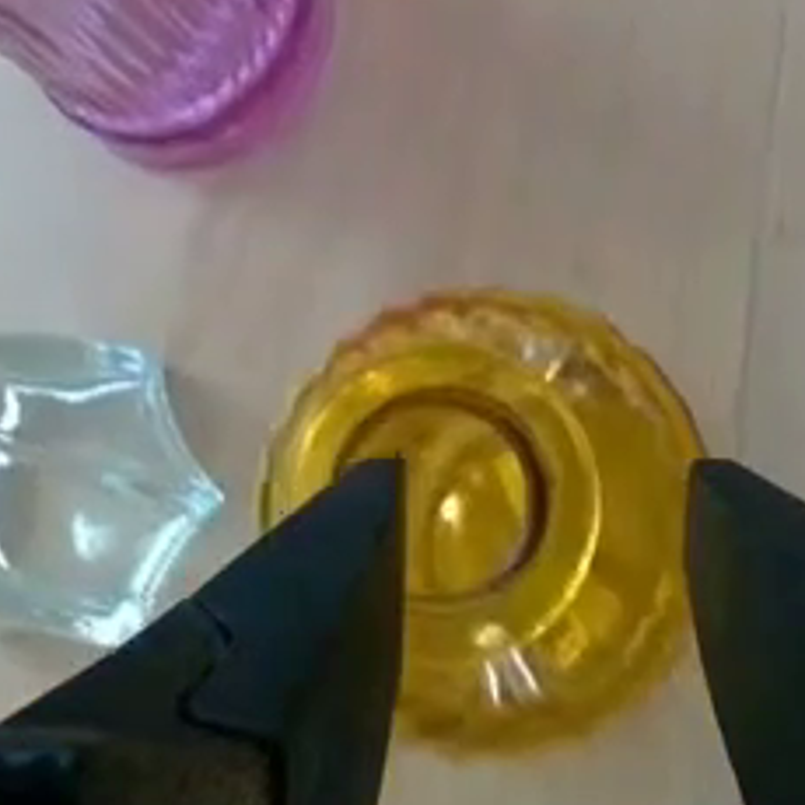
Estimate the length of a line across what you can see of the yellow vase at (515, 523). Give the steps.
True size ≈ 5.3 cm
Edge pixels: (378, 318), (631, 697)
Size in the image = √((631 − 378)² + (697 − 318)²) = 456 px
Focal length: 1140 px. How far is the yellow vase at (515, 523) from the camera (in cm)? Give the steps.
Distance = focal length × true size ÷ size in the image = 1140 × 5.3 ÷ 456 = 13.2 cm
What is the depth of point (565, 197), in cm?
22.9
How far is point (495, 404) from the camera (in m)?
0.13
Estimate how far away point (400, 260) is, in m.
0.23
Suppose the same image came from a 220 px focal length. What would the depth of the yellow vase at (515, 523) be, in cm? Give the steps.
Distance = focal length × true size ÷ size in the image = 220 × 5.3 ÷ 456 = 2.6 cm
